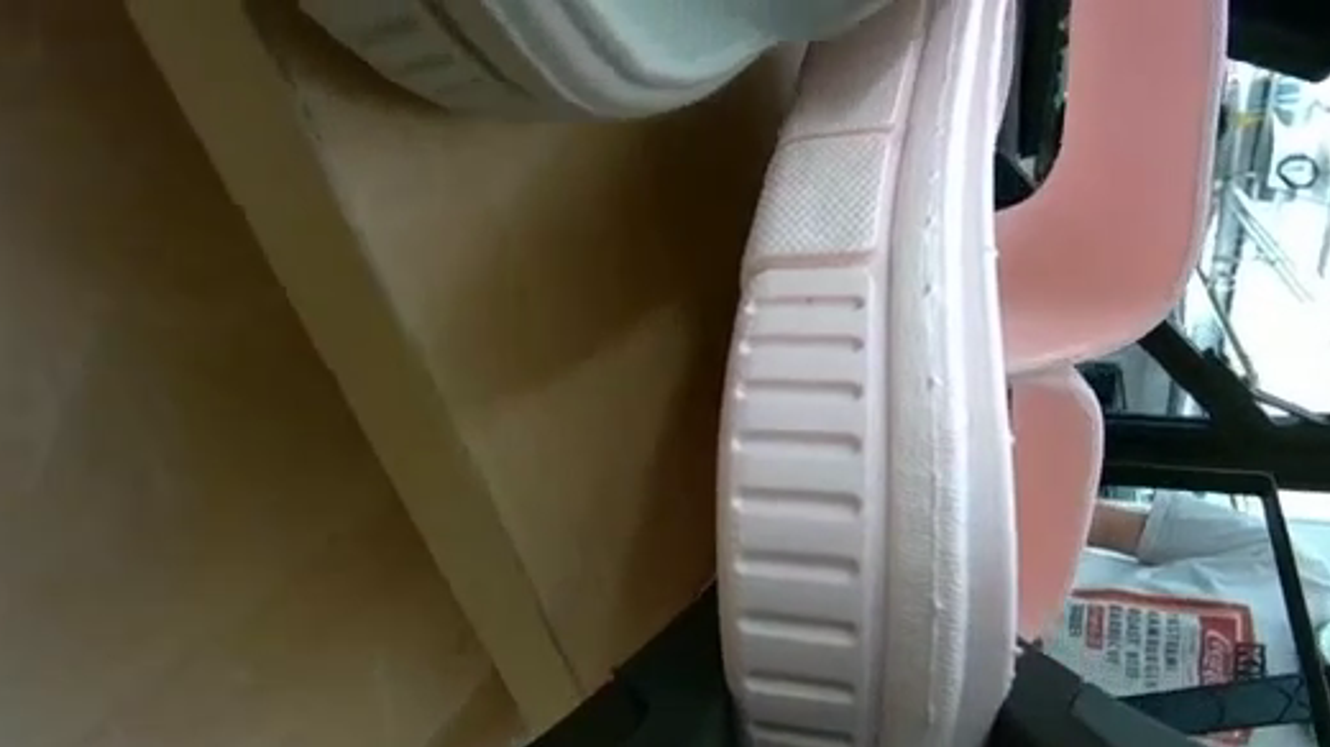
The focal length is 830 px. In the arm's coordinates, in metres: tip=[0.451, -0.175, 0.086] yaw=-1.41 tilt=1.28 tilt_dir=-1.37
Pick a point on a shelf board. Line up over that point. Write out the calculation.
Shelf board: pixel (443, 385)
Going straight down, the gripper lands at: (387, 554)
Offset right in the image ≈ -0.029 m (as if seen from straight overhead; perspective puts the point's pixel right of the landing spot)
Offset up in the image ≈ 0.034 m
Image right, in the arm's axes = (cos(yaw), sin(yaw)) = (cos(-1.41), sin(-1.41)) = (0.160, -0.987)
Image up, in the arm's axes = (-sin(yaw), cos(yaw)) = (0.987, 0.160)
Move = offset right × image right + offset up × image up = -0.029 × (0.160, -0.987) + 0.034 × (0.987, 0.160) = (0.029, 0.034) m
Goal = tip + move = (0.451, -0.175) + (0.029, 0.034) = (0.480, -0.141) m
Distance to move = √(0.029² + 0.034²) = 0.045 m
Lined up to begin with (within 0.02 m)? 0.045 ≥ 0.02, so no
